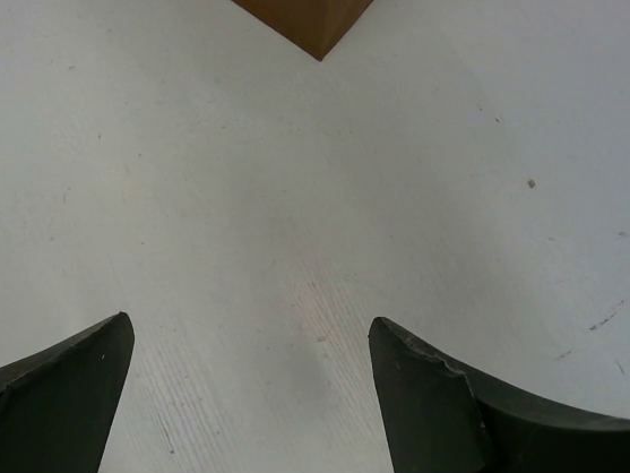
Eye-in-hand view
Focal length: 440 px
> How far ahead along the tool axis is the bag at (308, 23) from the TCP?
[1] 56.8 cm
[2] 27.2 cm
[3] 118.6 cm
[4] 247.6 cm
2
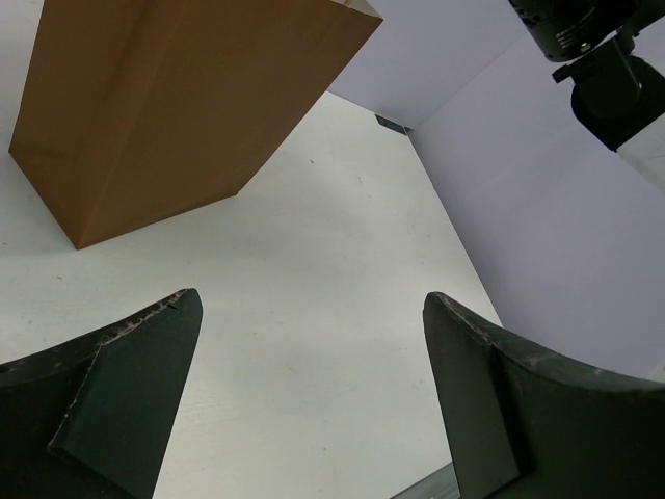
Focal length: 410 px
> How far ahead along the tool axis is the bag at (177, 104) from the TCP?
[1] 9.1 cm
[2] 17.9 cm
2
